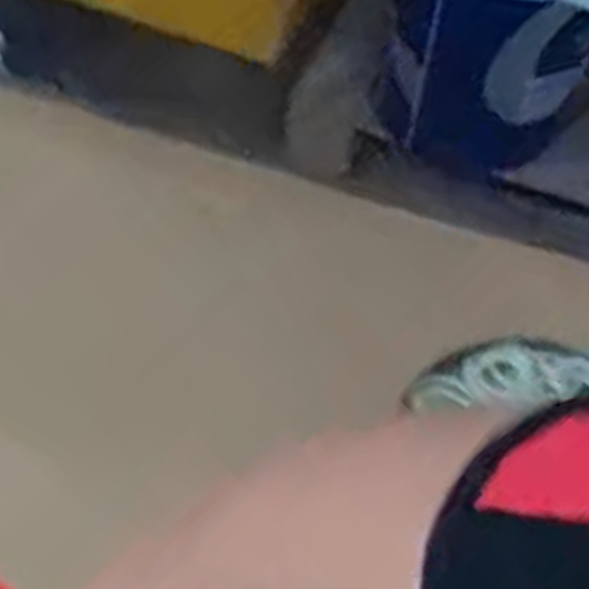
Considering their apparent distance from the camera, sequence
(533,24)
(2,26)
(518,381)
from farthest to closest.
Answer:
(2,26), (533,24), (518,381)

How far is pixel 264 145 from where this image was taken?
187.8 cm

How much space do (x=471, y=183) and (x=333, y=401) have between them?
1066 millimetres

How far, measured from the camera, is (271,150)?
1883mm

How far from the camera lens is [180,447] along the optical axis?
80.9cm

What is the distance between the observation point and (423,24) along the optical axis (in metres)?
1.588

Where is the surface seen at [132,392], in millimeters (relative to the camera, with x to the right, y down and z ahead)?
(-103, 62, 817)

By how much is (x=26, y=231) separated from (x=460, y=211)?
1.121 metres

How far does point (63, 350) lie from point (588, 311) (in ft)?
1.101

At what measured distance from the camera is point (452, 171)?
1809 mm

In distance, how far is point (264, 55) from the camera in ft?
5.807

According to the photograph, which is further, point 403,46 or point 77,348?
point 403,46

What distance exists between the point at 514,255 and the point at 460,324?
56mm

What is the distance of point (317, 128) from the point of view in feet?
5.979

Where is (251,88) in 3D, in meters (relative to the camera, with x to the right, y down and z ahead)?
(-0.061, -0.292, 1.813)

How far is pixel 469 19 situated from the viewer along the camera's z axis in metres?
1.546

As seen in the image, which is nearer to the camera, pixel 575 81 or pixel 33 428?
pixel 33 428

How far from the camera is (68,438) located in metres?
0.820

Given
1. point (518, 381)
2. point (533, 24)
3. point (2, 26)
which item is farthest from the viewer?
point (2, 26)

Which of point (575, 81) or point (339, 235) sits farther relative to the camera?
point (575, 81)

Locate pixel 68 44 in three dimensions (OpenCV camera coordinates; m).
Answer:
(-0.325, -0.360, 1.834)

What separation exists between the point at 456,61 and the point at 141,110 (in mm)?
498

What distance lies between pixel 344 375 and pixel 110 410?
15.1 centimetres
